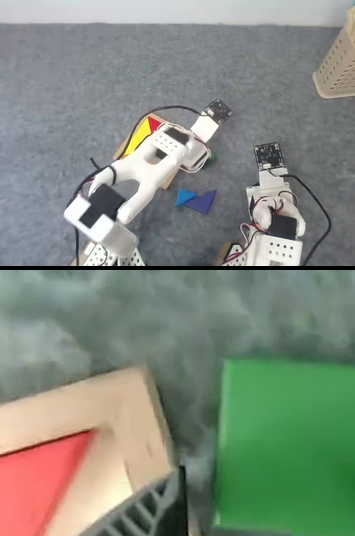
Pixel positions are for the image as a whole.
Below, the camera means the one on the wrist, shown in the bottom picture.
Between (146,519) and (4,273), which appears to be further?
(4,273)

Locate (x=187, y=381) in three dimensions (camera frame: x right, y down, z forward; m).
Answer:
(0.002, -0.005, 0.129)

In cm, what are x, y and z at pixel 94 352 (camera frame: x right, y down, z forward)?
(-1.7, -1.1, 13.0)

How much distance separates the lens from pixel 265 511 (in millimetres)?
117

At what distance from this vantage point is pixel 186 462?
0.130 metres

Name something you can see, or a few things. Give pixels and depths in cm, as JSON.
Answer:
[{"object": "tray", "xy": [142, 412], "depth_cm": 12.0}, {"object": "green square", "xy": [309, 447], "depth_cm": 11.6}]

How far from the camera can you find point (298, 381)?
4.56 inches

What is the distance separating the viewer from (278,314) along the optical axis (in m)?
0.124

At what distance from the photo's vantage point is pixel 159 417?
12.4cm

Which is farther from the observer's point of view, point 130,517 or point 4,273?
point 4,273

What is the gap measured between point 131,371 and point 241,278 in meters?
0.030

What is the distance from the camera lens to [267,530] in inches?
4.64

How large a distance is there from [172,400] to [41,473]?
0.031 metres

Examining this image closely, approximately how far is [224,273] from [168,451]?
3.9cm

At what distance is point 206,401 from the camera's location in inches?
5.05

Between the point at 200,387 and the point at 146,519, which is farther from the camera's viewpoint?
the point at 200,387

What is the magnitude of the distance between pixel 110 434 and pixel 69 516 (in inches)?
0.86

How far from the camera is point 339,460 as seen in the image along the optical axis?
0.377 ft
